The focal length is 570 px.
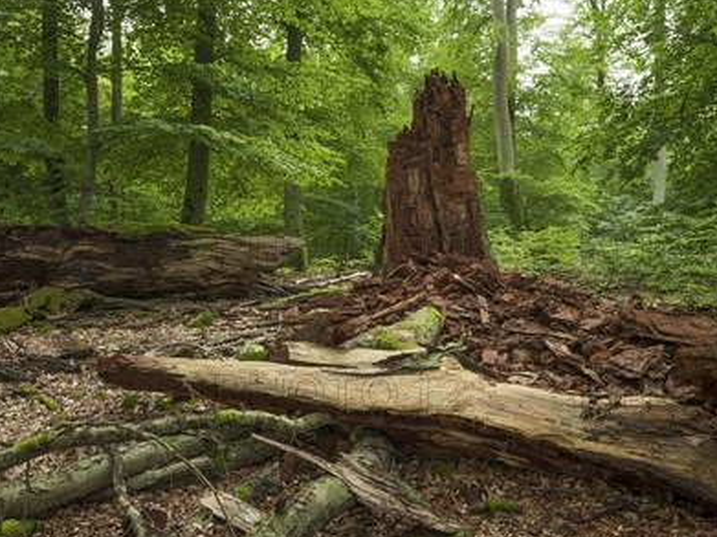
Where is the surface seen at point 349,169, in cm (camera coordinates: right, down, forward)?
(-19, -231, 1347)

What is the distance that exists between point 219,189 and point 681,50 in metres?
8.94

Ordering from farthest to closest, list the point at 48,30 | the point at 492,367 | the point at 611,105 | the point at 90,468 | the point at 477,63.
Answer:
the point at 477,63 > the point at 611,105 > the point at 48,30 > the point at 492,367 > the point at 90,468

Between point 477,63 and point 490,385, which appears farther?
point 477,63

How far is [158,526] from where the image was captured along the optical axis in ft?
8.90

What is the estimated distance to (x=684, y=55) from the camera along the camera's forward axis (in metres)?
9.48

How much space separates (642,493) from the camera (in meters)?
2.56

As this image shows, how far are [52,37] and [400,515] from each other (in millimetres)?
8720

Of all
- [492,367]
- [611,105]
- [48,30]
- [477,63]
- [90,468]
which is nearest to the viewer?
[90,468]

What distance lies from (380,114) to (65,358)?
9305 millimetres

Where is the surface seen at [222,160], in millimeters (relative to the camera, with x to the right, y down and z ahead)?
(-2451, -1958, 10627)

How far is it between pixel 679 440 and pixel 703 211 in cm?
727

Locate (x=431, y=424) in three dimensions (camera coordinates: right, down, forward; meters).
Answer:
(0.38, 0.79, 2.82)

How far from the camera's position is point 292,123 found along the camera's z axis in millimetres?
9666

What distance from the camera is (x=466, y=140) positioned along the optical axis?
20.2 ft

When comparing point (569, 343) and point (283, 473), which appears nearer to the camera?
point (283, 473)

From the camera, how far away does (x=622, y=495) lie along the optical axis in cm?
257

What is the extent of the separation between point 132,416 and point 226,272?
3603 millimetres

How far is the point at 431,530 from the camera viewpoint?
245 cm

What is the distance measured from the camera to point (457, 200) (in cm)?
602

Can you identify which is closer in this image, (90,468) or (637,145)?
(90,468)

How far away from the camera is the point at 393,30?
12065 mm

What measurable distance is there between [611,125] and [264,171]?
20.5 feet
